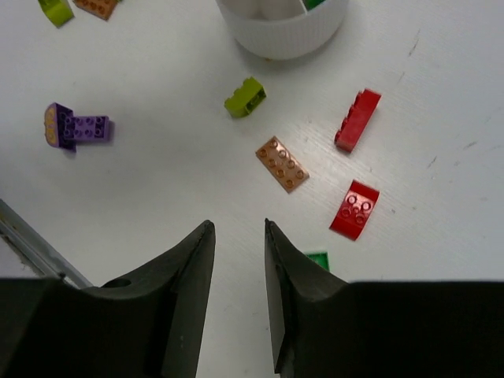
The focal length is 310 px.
Q1. When packing items in order from the camera's right side to its left side, would the gripper be packed before the purple lego at (81, 129)? Answer in JSON.
A1. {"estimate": "yes"}

Q2. Would the yellow-green lego at (246, 98) have to shift left in the image to move horizontally toward the purple lego at (81, 129)? Answer in JSON.
A2. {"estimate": "yes"}

